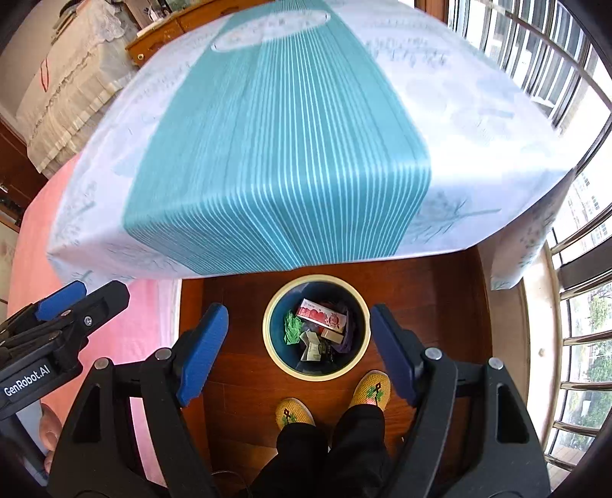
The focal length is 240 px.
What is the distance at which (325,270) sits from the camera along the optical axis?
0.77m

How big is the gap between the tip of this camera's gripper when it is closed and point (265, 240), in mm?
68

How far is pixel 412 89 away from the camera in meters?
0.14

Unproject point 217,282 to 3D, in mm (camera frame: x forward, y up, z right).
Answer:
(827, -154, -302)

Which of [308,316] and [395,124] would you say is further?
[308,316]

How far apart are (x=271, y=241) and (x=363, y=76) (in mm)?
159

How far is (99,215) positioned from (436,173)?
28.3cm

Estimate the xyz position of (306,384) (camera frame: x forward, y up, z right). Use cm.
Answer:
(64.8, -45.3, 2.4)

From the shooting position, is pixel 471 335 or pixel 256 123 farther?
pixel 471 335

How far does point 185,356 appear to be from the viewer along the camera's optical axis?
0.07 meters

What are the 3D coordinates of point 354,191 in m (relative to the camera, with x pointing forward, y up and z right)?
(0.130, 0.028, 0.031)

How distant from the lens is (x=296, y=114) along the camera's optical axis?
151 mm

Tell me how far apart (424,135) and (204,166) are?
150 mm

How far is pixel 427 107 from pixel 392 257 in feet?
0.50

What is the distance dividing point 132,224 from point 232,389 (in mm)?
754

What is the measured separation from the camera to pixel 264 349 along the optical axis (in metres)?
0.71

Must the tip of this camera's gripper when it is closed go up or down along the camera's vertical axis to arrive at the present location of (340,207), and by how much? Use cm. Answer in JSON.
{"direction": "up", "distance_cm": 5.7}

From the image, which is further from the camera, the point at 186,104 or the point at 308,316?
the point at 308,316

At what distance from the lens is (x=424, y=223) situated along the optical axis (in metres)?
0.17

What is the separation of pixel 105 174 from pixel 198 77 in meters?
0.16

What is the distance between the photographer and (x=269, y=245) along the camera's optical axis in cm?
18.8

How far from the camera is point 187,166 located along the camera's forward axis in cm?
15.6

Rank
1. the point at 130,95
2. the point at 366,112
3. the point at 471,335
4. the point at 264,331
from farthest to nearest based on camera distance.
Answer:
the point at 471,335
the point at 264,331
the point at 130,95
the point at 366,112

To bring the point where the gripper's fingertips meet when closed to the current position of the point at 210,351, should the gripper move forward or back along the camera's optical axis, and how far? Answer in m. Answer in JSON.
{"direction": "back", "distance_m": 0.037}

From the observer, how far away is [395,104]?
0.14m

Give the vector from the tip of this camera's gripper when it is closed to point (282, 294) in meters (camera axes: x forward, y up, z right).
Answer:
(0.386, -0.080, -0.039)

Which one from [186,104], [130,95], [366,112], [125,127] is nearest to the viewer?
[366,112]
